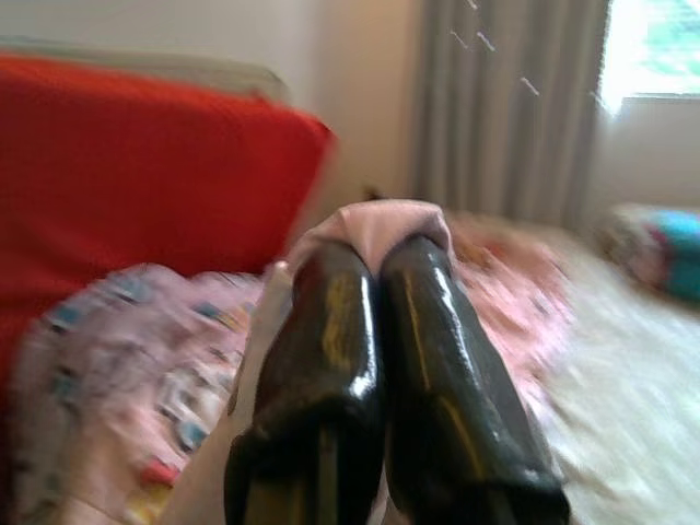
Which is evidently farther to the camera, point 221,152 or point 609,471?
point 221,152

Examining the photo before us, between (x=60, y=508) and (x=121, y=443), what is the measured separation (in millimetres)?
86

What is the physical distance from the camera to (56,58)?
2.813 feet

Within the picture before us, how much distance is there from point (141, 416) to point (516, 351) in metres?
0.73

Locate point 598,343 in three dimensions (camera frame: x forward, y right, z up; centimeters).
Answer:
(97.8, 56.9, -19.5)

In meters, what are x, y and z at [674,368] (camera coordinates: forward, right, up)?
(0.890, 0.674, -0.227)

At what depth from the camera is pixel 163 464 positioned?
527mm

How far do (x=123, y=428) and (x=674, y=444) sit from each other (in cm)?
84.7

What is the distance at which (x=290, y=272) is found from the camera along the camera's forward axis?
3.53 inches

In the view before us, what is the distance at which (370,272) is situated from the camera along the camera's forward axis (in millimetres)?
76

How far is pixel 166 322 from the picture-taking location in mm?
768

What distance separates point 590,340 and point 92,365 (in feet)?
3.29

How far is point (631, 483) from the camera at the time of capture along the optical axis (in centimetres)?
62.8

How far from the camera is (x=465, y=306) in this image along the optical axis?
68 mm

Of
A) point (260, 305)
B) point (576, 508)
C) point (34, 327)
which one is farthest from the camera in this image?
point (34, 327)

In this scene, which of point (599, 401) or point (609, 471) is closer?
point (609, 471)

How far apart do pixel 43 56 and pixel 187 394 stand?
27.99 inches

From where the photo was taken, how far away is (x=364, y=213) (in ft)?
0.30

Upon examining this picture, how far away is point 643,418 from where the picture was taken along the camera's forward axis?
2.507 feet

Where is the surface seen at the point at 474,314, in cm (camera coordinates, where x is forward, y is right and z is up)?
(6.8, 2.0, -0.9)

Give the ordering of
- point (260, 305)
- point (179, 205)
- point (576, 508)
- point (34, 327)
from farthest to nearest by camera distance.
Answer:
1. point (179, 205)
2. point (34, 327)
3. point (576, 508)
4. point (260, 305)

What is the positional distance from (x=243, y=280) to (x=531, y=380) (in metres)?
0.66

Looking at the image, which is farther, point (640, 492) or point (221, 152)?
point (221, 152)
